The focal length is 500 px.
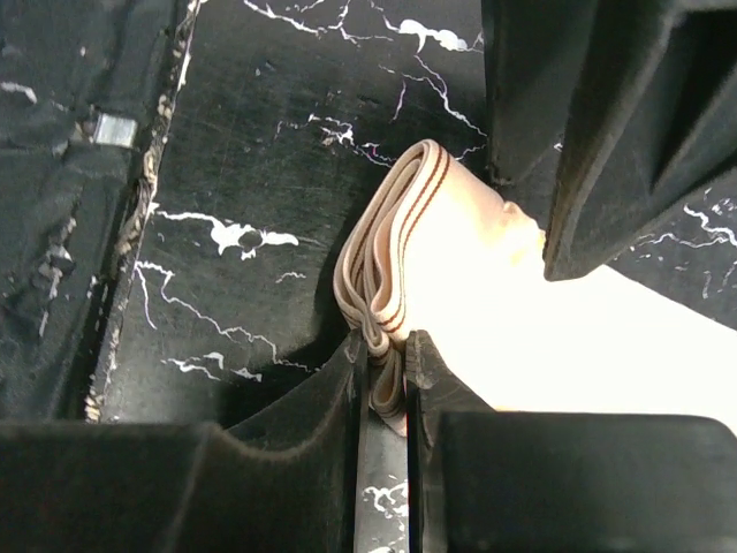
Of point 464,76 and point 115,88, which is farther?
point 464,76

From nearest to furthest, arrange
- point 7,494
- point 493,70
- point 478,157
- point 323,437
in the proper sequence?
point 7,494 < point 323,437 < point 493,70 < point 478,157

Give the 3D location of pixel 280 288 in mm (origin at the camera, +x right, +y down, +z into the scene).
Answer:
(-27, 4, 161)

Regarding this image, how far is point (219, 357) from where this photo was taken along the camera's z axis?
15.2cm

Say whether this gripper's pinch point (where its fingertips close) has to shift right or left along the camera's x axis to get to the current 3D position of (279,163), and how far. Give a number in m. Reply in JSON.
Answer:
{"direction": "left", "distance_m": 0.035}

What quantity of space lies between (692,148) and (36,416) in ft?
0.579

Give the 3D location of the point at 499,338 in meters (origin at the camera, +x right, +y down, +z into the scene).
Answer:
(0.045, 0.021, 0.166)

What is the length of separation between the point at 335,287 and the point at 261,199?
0.124 ft

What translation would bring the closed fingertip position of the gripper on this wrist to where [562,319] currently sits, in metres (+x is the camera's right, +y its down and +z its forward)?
(0.064, -0.004, 0.026)

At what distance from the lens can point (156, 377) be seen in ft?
0.481

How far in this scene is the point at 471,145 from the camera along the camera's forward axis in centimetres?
19.2

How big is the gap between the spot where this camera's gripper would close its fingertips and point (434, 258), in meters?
0.029

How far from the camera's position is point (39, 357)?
14.1cm

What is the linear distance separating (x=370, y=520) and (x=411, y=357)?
0.070m

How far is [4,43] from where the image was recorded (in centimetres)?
15.2

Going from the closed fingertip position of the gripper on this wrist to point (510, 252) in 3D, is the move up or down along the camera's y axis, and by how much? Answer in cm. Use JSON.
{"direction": "up", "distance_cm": 2.7}

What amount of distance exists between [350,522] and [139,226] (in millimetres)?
105

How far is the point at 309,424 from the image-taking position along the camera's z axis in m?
0.078

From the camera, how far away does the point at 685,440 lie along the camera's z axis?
1.21 inches

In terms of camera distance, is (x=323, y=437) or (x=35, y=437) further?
(x=323, y=437)

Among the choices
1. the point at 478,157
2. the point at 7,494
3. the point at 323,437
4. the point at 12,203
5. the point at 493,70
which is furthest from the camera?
the point at 478,157

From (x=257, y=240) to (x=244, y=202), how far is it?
0.042ft

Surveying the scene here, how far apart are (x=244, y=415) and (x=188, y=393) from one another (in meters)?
0.017

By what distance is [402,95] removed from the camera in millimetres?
187

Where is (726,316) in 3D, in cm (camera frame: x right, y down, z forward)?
(16.9, 1.9, 21.9)

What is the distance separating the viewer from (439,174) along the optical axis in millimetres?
149

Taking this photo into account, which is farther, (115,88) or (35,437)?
(115,88)
